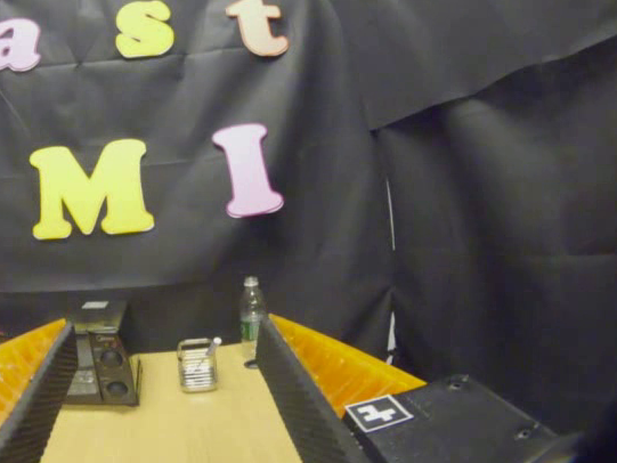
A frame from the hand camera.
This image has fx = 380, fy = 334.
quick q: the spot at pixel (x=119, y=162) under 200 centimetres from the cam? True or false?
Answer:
True
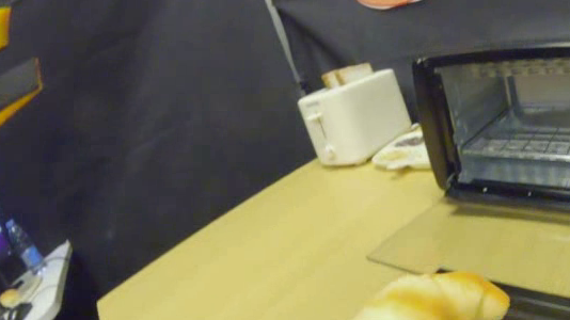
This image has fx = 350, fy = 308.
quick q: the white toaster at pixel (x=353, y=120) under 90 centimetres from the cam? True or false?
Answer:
True
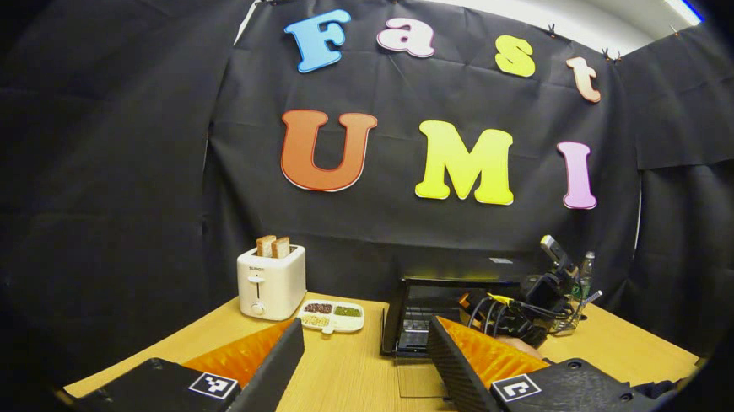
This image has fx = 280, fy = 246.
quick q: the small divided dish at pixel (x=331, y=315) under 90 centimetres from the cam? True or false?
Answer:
True
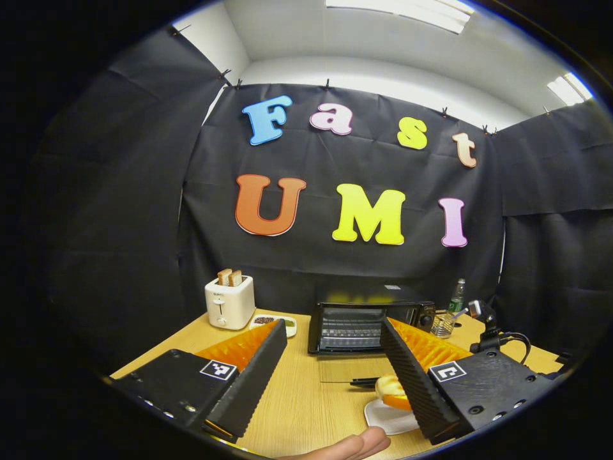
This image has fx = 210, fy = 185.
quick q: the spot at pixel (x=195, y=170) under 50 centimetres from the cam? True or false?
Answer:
False
